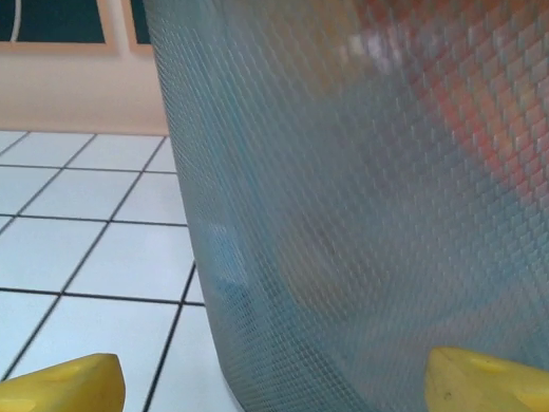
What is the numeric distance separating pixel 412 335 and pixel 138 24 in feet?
1.740

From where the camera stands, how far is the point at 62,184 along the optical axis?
46.8cm

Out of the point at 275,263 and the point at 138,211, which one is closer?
the point at 275,263

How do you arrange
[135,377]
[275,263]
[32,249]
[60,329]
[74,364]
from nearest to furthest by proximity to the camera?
[74,364], [275,263], [135,377], [60,329], [32,249]

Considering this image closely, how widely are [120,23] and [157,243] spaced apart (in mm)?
324

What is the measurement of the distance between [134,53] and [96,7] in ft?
0.224

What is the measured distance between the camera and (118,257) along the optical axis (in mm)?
366

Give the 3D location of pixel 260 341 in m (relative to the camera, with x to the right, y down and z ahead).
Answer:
(-0.006, 0.056, 0.172)

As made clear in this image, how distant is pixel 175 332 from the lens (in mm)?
298

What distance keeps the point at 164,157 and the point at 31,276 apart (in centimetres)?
22.5

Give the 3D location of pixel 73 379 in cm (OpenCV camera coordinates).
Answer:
(-3.7, 3.2, 7.5)

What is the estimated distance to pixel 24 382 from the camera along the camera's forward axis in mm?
74

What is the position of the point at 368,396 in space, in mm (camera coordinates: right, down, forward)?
(37, 75, 163)

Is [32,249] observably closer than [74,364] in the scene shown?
No

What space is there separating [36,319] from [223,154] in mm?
261

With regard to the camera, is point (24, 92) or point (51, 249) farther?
point (24, 92)

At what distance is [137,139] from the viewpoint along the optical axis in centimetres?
56.4

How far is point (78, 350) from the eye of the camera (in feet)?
0.930

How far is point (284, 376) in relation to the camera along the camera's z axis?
175 mm

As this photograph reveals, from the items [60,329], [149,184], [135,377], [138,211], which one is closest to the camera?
[135,377]

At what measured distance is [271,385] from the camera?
0.187 meters

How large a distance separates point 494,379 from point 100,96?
0.625 meters

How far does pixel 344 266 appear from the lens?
0.435 feet
